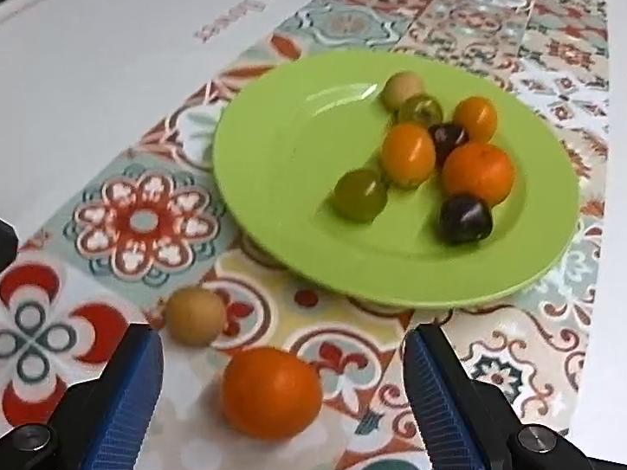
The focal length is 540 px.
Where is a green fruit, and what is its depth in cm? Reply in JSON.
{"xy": [359, 193], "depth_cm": 26.9}
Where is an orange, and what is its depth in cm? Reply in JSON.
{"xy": [273, 393], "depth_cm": 18.2}
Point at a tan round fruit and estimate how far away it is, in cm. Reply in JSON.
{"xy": [196, 314], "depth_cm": 22.0}
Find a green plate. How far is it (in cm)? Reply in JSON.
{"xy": [311, 119], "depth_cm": 34.4}
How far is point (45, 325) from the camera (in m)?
0.23
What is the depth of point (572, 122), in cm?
36.8
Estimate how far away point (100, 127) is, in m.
0.34
